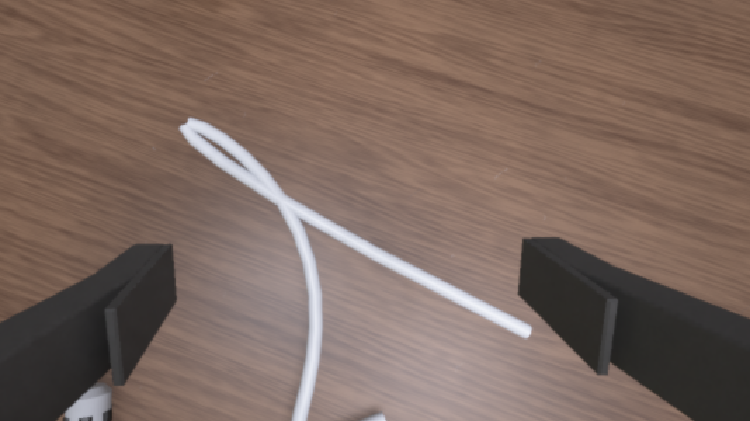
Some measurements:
[request] What's the tool-frame vertical offset between the gripper's line and the spot at <416, 302>?
1) 52 mm up
2) 52 mm down
[reply] 2
[request] Sideways distance, fingertips to the spot at <700, 171>?
1) 191 mm to the left
2) 191 mm to the right
[reply] 2
[request] Determine, in the wrist camera frame, whether the TCP must shift up or down to point straight at the spot at <115, 141>.
1) down
2) up
[reply] 2
[request] How far must I translate sideways so my jaws align with the spot at <416, 302>?
1) 40 mm to the left
2) 40 mm to the right
[reply] 2
[request] How far is it, along the gripper's heading, from the fingertips to the spot at <416, 302>?
1) 15 mm
2) 25 mm
3) 43 mm
4) 72 mm
[reply] 4
[request] Tool tip moves 200 mm along its heading. Still short of the spot at <115, 141> afterwards?
1) No
2) Yes
[reply] 1
[request] left/right distance from the fingertips to the spot at <115, 141>
1) 116 mm to the left
2) 116 mm to the right
[reply] 1
[request] how far do I still have to push forward to be even with the spot at <700, 171>
1) 27 mm
2) 41 mm
3) 94 mm
4) 62 mm
[reply] 3
